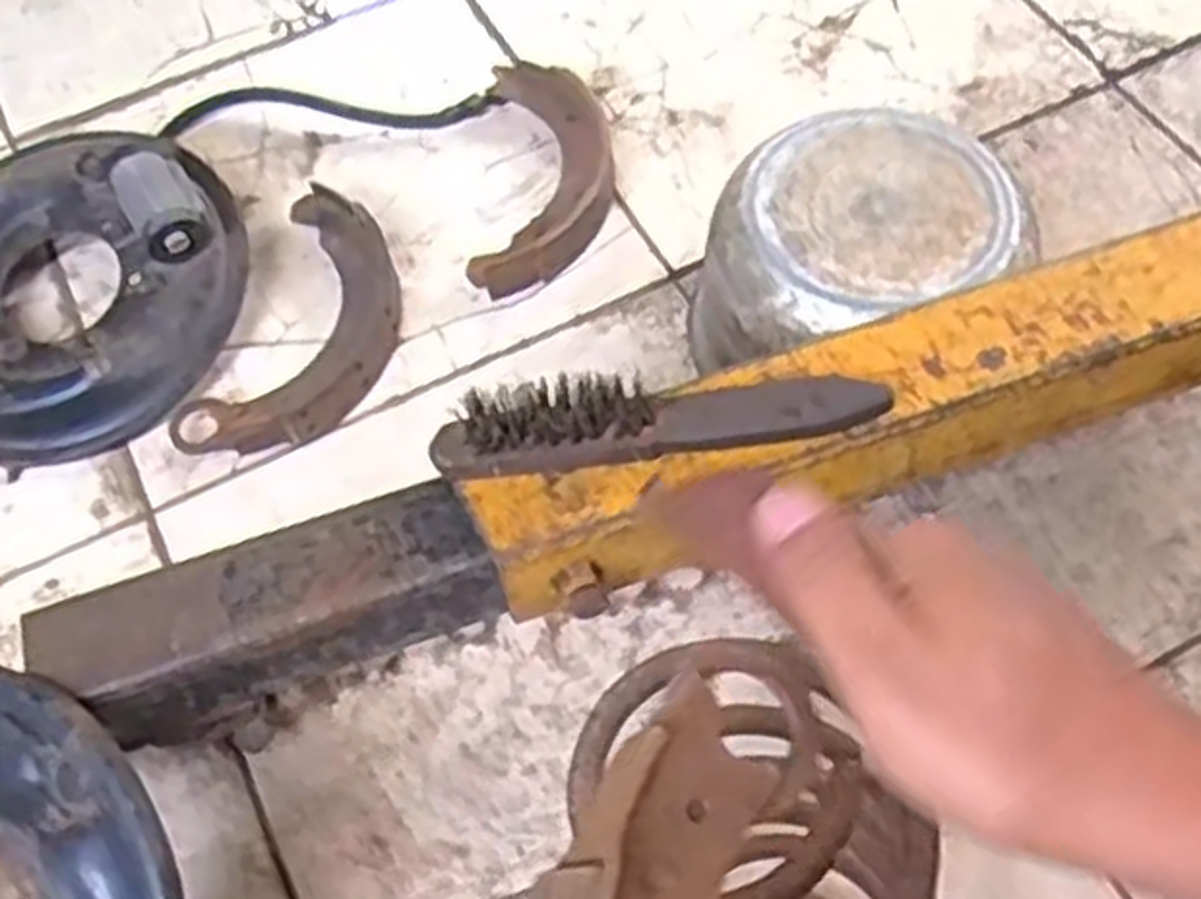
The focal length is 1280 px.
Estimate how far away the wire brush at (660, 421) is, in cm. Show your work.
Edge pixels: (435, 435), (894, 395)
True span parallel to the image plane ~ 23.6 cm
Apparent span = sqrt((894 - 435)**2 + (435 - 395)**2) = 461 px
Depth = focal length * true span / apparent span = 1280 * 23.6 / 461 = 65.5 cm
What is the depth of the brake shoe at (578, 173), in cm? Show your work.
Edge pixels: (529, 62), (495, 299)
True span parallel to the image plane ~ 18.4 cm
Apparent span = sqrt((529 - 495)**2 + (299 - 62)**2) = 239 px
Depth = focal length * true span / apparent span = 1280 * 18.4 / 239 = 98.5 cm
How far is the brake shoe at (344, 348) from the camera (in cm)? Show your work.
Edge pixels: (340, 194), (189, 455)
True span parallel to the image plane ~ 21.6 cm
Apparent span = sqrt((340 - 189)**2 + (455 - 194)**2) = 302 px
Depth = focal length * true span / apparent span = 1280 * 21.6 / 302 = 91.5 cm
